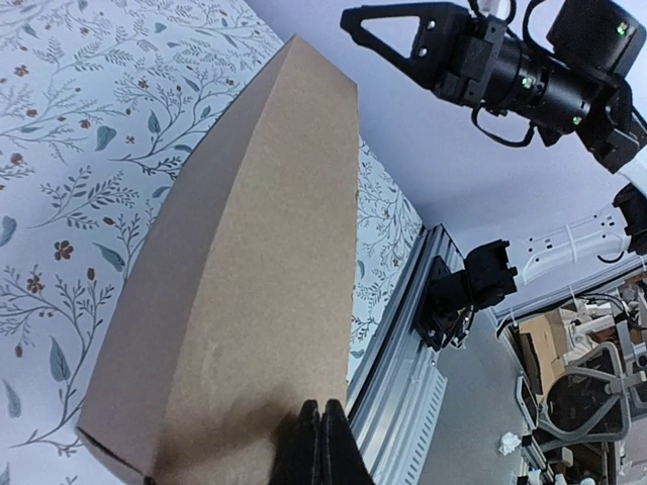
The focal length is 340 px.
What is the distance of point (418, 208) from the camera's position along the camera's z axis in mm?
727

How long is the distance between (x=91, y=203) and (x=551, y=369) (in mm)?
1338

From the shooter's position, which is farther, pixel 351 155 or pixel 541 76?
pixel 541 76

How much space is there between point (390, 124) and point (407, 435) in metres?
0.559

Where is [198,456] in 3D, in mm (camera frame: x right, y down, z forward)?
(-29, 53, 69)

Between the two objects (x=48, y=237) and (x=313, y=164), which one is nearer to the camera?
(x=313, y=164)

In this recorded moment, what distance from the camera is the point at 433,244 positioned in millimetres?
648

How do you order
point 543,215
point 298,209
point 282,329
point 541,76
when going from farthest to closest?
1. point 543,215
2. point 541,76
3. point 298,209
4. point 282,329

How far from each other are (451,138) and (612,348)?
1499 mm

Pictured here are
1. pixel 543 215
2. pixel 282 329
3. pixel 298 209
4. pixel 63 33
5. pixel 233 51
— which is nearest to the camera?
pixel 282 329

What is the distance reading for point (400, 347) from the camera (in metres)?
0.447

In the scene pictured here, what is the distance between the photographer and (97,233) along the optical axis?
0.239 metres

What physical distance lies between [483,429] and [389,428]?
287 mm

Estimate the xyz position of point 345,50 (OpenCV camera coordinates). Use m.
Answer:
(0.051, -0.377, 0.624)

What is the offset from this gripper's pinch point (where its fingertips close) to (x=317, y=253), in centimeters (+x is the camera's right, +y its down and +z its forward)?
(-0.1, -4.7, 3.5)

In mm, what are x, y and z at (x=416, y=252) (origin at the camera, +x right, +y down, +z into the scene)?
(170, 26, 595)

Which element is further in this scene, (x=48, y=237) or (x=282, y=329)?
(x=48, y=237)

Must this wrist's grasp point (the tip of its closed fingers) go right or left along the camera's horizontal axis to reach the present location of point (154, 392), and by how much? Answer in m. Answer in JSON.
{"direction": "left", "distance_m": 0.045}

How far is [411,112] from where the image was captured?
0.632m

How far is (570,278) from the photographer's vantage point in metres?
0.625

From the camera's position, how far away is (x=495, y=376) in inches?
24.66

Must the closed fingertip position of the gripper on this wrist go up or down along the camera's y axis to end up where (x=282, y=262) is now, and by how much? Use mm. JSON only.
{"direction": "up", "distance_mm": 44}

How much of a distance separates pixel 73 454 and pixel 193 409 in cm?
18.8

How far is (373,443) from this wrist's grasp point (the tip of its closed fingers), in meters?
0.308

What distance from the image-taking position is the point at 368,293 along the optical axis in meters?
0.448

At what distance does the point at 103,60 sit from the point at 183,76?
106 millimetres

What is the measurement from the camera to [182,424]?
70 millimetres
